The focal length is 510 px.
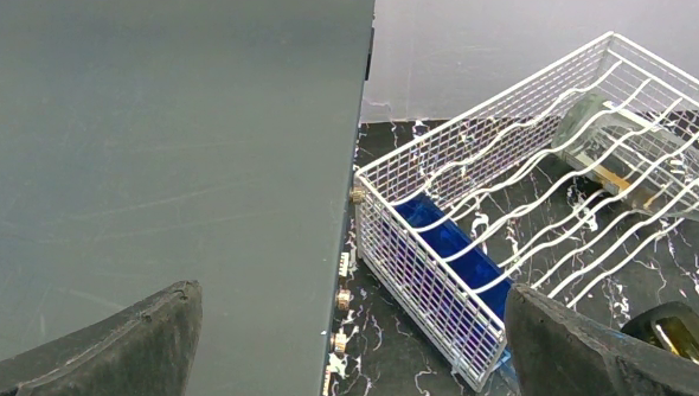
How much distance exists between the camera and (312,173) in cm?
27.6

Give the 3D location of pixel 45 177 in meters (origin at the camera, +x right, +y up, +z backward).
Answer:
(-0.157, 0.010, -0.266)

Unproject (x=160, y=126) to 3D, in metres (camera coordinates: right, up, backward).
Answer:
(-0.106, 0.040, -0.293)

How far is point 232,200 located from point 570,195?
506mm

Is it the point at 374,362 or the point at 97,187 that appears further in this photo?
the point at 374,362

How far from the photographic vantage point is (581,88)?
623mm

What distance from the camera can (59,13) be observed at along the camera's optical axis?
1.158 ft

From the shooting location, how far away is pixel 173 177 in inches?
10.62

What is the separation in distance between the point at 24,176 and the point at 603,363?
0.280 metres

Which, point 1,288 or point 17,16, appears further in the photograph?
point 17,16

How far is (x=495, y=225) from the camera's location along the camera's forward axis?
603 mm

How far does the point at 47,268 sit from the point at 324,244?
12.7 centimetres

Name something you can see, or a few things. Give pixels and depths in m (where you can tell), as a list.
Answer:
- white wire wine rack (576, 199)
- flat dark grey box (104, 157): 0.276 m

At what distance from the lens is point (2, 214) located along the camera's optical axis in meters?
0.251

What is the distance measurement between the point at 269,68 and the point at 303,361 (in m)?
0.193

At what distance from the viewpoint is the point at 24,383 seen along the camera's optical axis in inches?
2.96

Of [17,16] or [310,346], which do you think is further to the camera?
[17,16]

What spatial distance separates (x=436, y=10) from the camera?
61.6 centimetres
